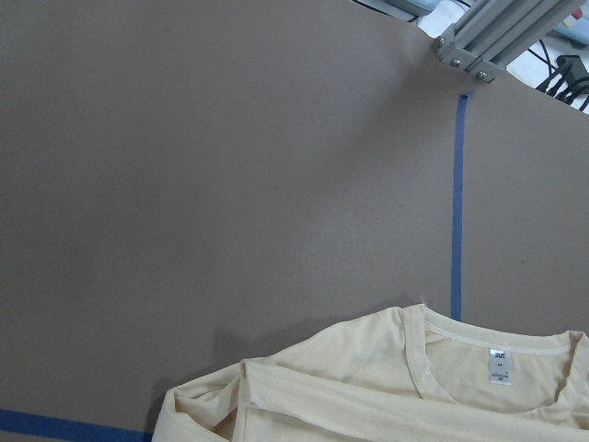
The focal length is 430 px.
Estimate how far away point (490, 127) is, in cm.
43.2
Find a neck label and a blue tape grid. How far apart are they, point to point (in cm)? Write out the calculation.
Neck label: pixel (500, 361), depth: about 34.5 cm
Blue tape grid: pixel (461, 112), depth: about 42.3 cm
Offset in the image plane: about 22.1 cm
Depth offset = 42.3 - 34.5 = 7.8 cm
Straight-line distance = sqrt(offset in the image plane^2 + depth offset^2) = sqrt(22.1^2 + 7.8^2) = 23.4 cm
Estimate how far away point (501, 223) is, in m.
0.396
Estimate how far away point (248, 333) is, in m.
0.283
